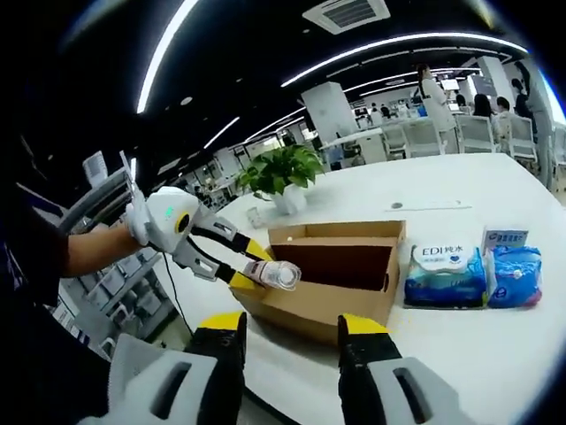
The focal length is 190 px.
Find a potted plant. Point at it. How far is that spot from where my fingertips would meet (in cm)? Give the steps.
Where the fingertips would meet: pixel (307, 304), depth ≈ 12.8 cm
Potted plant: pixel (278, 173), depth ≈ 72.2 cm
Ahead = object depth − fingertip depth = 72.2 − 12.8 = 59.4 cm
Right of the fingertips ≈ -6.8 cm
Down from the fingertips ≈ -27.4 cm
Total distance = √(ahead² + right² + down²) = √(59.4² + (-6.8)² + (-27.4)²) = 65.8 cm
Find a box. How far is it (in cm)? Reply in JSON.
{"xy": [347, 261], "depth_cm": 33.8}
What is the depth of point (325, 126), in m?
4.915
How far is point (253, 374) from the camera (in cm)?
25.1
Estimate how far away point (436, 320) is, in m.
0.198
